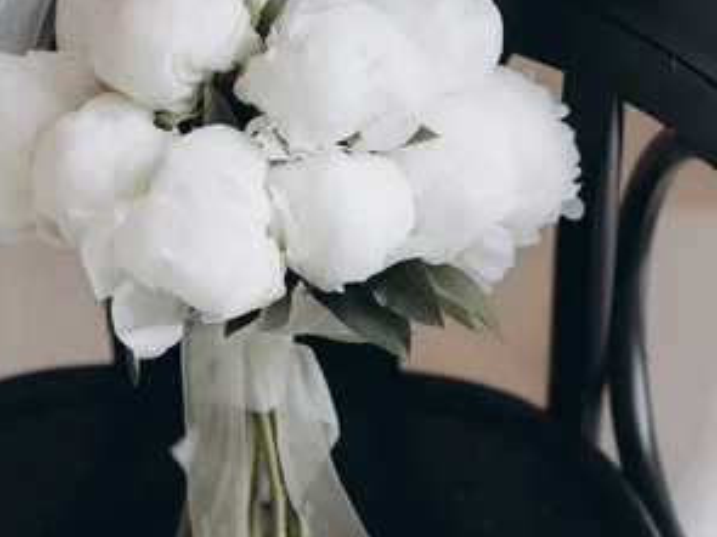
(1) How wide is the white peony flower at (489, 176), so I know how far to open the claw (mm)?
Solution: 88
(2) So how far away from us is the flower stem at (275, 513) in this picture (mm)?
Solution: 1246
